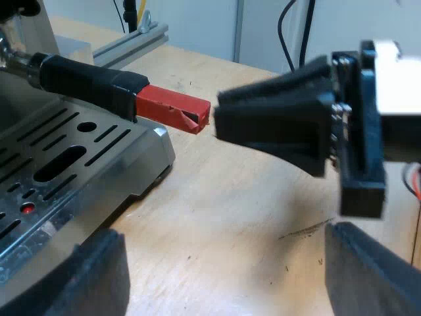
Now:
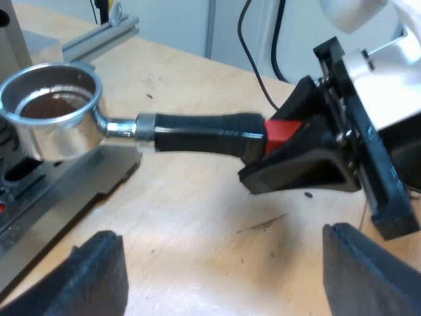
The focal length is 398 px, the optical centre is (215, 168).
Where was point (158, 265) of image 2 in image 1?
[195, 273]
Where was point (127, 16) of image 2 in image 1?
[157, 24]
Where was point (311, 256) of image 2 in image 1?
hidden
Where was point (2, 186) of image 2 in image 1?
[31, 187]
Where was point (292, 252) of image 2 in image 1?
hidden
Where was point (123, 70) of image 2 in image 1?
[153, 75]
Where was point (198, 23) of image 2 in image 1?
[225, 35]
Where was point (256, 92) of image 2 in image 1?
hidden
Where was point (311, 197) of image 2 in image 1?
hidden
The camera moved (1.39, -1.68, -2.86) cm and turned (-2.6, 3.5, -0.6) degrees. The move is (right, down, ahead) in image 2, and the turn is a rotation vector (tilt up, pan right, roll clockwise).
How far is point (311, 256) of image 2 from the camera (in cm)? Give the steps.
Same point in image 1: hidden, so can't triangulate
Depth ≈ 39.2 cm
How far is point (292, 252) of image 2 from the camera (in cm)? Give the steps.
Same point in image 1: hidden, so can't triangulate
Depth ≈ 39.3 cm
